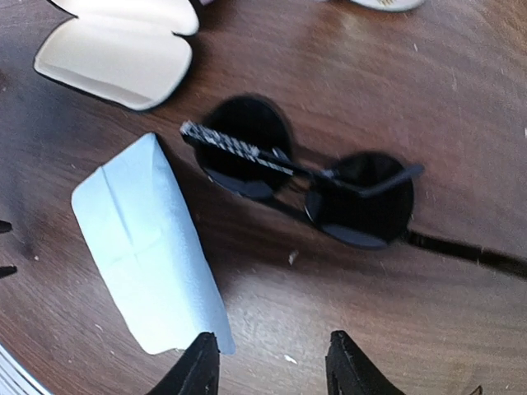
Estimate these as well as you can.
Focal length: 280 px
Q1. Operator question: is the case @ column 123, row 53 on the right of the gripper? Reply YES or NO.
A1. NO

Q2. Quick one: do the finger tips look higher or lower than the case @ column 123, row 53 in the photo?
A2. lower

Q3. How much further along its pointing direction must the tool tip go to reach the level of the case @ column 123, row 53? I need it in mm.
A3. ~137 millimetres

